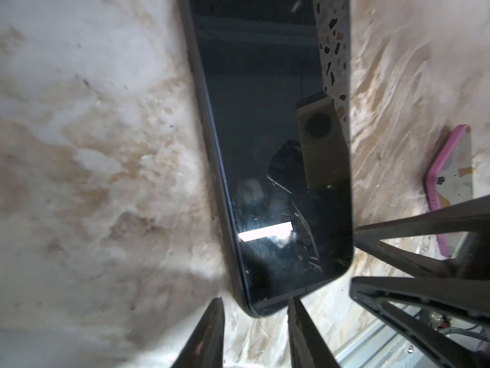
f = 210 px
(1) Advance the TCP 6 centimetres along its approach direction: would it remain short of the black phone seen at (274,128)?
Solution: Nope
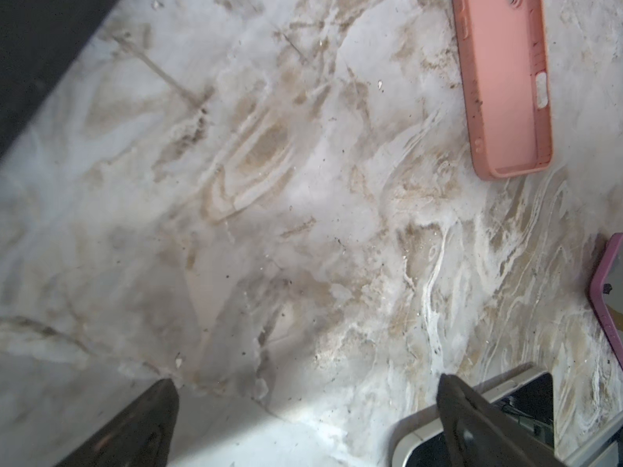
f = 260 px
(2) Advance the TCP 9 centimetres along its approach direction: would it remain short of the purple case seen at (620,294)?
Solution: Yep
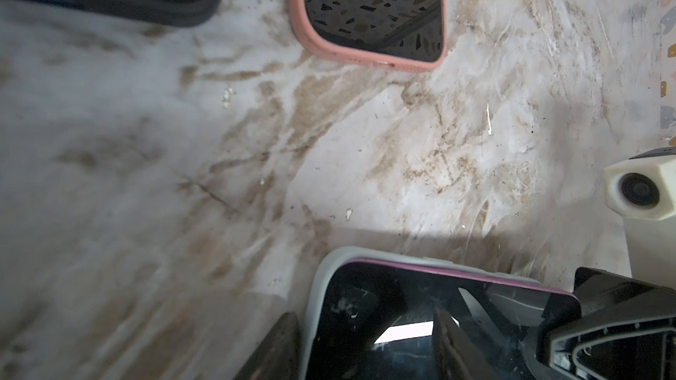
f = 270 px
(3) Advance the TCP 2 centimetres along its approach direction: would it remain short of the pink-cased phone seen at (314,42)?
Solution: Yep
